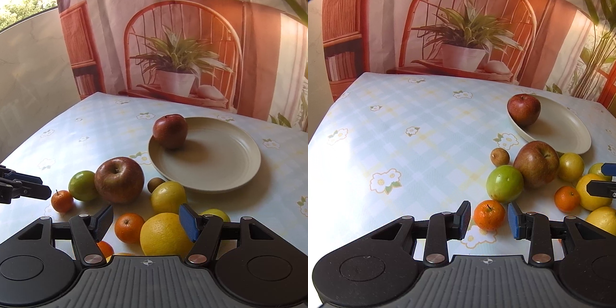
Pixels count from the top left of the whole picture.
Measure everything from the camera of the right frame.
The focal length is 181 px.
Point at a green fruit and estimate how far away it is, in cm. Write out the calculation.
Location: (505, 183)
Endpoints: (493, 199), (516, 169)
Span in pixels = sqrt((516 - 493)**2 + (199 - 169)**2) = 38 px
Actual span ~ 4.5 cm
Distance = focal length * actual span / span in pixels = 181 * 4.5 / 38 = 21.4 cm
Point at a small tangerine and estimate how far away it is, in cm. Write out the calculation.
Location: (489, 215)
Endpoints: (481, 229), (497, 201)
Span in pixels = sqrt((497 - 481)**2 + (229 - 201)**2) = 32 px
Actual span ~ 3.6 cm
Distance = focal length * actual span / span in pixels = 181 * 3.6 / 32 = 20.4 cm
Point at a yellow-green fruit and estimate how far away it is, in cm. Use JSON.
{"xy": [571, 167], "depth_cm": 25.4}
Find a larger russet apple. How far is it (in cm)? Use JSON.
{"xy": [536, 167], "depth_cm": 21.5}
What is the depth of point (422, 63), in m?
0.496
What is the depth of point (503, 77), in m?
0.573
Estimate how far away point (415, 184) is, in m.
0.219
